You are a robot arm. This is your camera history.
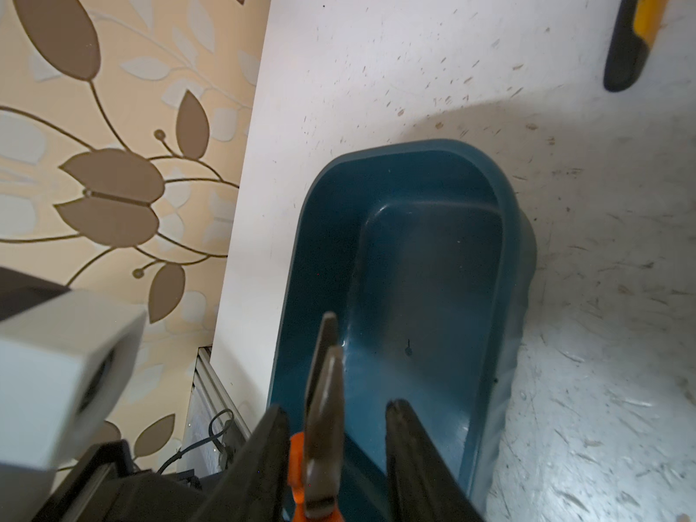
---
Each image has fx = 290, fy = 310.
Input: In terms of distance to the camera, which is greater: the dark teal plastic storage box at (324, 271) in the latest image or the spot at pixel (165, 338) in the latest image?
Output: the spot at pixel (165, 338) in the latest image
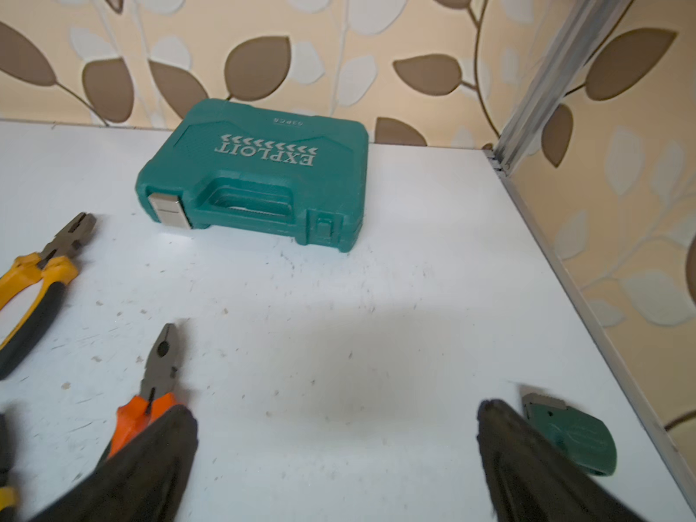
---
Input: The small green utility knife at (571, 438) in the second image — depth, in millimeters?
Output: 246 mm
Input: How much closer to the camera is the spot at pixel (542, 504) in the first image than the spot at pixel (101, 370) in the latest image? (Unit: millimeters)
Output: 83 mm
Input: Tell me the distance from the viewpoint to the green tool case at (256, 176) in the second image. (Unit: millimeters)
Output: 325 mm
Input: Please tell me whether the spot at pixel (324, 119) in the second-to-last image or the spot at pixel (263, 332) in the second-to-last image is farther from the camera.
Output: the spot at pixel (263, 332) in the second-to-last image
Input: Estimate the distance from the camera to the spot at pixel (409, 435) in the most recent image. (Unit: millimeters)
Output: 245 mm
